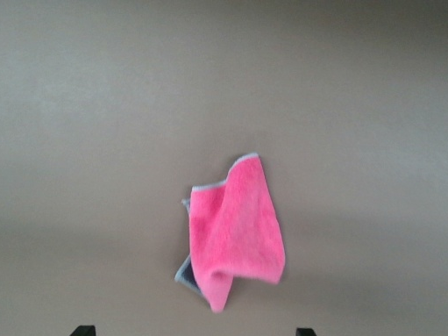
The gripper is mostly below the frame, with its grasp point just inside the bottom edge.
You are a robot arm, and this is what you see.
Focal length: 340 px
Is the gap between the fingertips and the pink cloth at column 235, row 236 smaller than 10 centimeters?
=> no
